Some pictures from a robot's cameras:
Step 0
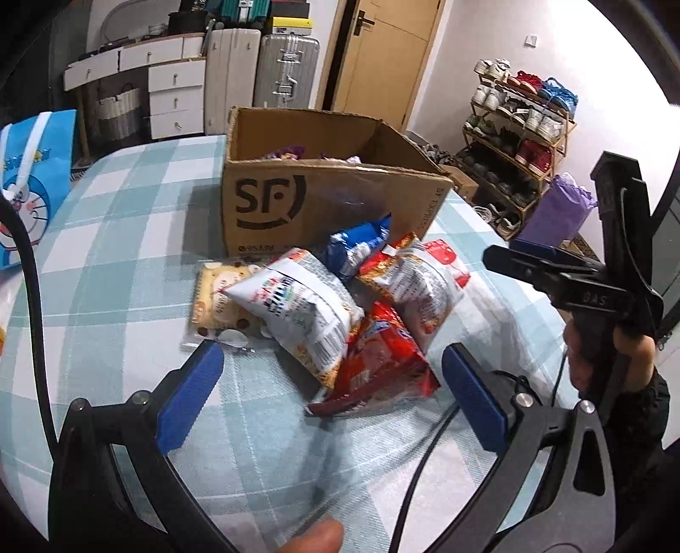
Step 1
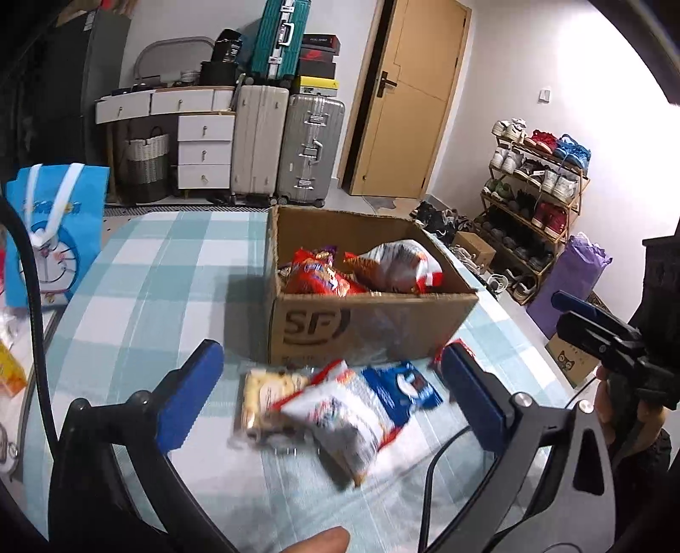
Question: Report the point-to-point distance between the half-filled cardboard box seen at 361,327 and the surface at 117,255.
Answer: 486 millimetres

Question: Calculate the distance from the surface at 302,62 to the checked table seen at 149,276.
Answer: 1903 millimetres

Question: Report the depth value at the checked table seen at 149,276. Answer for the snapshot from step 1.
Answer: 377 millimetres

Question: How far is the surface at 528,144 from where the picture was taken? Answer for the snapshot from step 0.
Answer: 1313 millimetres

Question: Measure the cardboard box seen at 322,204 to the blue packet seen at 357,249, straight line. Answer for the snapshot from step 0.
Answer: 56 millimetres

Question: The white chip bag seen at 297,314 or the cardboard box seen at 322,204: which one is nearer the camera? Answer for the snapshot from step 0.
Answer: the white chip bag

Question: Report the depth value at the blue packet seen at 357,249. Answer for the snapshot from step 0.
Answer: 238 millimetres

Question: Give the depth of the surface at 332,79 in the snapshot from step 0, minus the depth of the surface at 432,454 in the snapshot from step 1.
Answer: 1754 millimetres

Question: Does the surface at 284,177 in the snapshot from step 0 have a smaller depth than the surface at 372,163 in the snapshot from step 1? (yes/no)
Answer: yes

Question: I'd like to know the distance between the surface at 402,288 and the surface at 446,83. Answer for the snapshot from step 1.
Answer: 3038 millimetres

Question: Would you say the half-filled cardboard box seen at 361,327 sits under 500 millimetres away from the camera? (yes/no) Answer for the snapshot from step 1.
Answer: yes

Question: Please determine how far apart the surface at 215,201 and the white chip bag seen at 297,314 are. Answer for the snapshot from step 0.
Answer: 268 millimetres

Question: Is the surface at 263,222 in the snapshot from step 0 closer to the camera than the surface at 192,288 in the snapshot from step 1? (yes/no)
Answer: yes

